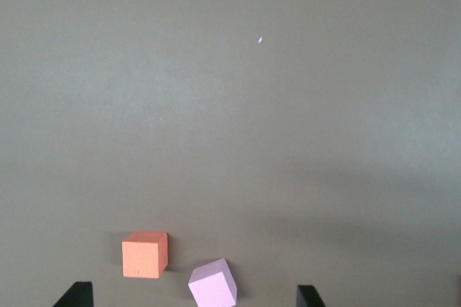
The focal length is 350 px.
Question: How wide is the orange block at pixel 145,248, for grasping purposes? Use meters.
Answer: ~0.074 m

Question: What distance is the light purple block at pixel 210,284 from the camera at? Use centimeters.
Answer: ~55.1 cm

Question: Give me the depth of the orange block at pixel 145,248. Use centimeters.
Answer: ~55.6 cm

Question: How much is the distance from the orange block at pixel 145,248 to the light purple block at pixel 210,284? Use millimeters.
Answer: ~119 mm

